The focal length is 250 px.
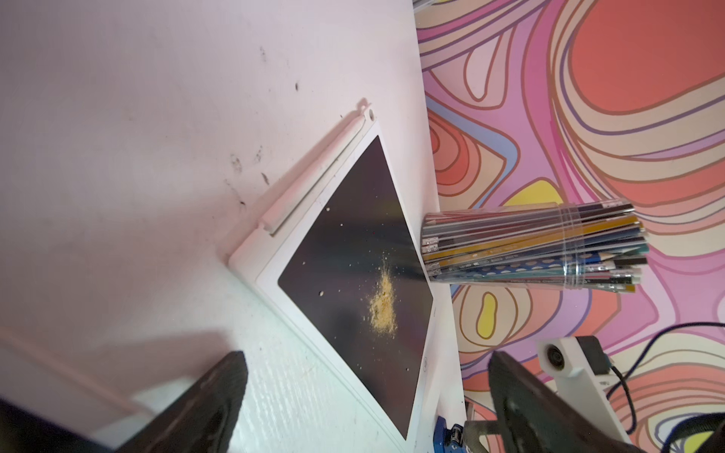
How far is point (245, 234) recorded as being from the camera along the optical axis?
10.4 cm

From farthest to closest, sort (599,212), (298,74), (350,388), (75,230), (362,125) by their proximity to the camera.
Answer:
(599,212), (362,125), (350,388), (298,74), (75,230)

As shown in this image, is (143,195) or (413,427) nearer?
(143,195)

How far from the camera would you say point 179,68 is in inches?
3.40

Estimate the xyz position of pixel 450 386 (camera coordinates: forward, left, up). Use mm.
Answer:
(385, -133, -233)

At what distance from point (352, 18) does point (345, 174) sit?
4.64 inches

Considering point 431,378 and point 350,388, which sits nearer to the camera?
point 350,388

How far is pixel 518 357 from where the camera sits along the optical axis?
465 mm

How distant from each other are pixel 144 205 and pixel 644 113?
487 millimetres

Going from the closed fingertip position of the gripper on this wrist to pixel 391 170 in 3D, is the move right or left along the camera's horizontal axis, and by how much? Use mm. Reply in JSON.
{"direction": "right", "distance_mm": 25}

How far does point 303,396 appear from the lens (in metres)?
0.127

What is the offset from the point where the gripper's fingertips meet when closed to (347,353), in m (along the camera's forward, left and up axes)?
(0.063, 0.009, -0.025)

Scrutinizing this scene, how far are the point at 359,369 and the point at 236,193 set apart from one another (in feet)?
0.428

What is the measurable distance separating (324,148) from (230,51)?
2.48 inches

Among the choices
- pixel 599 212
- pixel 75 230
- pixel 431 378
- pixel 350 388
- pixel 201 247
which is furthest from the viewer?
pixel 431 378

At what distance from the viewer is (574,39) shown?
322 millimetres

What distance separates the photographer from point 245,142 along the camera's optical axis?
0.351 feet

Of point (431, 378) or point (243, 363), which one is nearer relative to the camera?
point (243, 363)

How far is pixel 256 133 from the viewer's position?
0.112 meters

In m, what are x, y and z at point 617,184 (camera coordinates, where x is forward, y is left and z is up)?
(0.337, -0.339, 0.048)

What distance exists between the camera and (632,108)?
1.027 ft

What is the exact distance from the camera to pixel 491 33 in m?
0.361

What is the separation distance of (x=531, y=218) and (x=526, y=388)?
22.8 cm

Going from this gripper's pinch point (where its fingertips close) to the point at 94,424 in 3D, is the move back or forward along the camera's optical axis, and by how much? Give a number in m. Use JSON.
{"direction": "back", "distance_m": 0.031}

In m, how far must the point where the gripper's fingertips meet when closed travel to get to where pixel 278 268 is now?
0.053

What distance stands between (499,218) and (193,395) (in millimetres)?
282

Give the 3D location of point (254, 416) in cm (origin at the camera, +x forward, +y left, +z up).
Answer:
(10.3, 4.4, -7.4)
